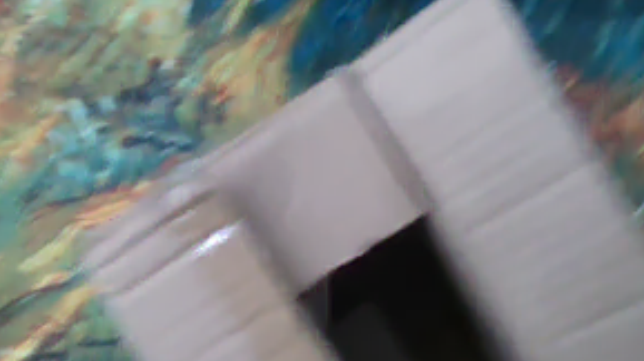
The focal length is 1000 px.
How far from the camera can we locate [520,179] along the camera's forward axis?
1.048ft

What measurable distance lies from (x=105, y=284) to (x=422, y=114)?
0.391 feet

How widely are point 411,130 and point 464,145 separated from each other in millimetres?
19

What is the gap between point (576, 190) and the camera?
0.31 meters

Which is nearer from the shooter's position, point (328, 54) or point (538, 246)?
point (538, 246)

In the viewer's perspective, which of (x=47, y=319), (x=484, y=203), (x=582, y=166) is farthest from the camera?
(x=47, y=319)

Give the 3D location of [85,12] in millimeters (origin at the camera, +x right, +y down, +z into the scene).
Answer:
(-113, -80, 483)

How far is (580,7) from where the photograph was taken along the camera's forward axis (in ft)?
1.60

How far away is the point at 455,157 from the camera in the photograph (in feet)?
1.08

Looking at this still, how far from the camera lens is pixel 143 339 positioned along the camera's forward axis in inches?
13.14

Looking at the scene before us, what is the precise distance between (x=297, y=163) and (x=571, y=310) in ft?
0.33

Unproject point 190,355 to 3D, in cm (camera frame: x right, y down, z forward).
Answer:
(-4.4, 5.8, 33.1)

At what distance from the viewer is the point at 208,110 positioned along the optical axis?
48.3 centimetres

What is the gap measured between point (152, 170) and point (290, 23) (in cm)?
9.7

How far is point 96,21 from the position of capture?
0.48 m

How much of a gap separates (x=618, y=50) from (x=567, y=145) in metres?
0.20

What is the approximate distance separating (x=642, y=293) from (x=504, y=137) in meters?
0.06

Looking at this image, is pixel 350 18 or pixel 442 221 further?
pixel 350 18

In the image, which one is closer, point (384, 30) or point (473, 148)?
point (473, 148)

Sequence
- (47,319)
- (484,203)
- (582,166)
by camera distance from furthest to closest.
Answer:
(47,319), (484,203), (582,166)

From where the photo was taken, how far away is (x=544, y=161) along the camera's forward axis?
0.31 metres

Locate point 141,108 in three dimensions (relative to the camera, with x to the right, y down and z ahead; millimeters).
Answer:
(-86, -35, 482)

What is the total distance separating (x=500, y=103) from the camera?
31.7 cm
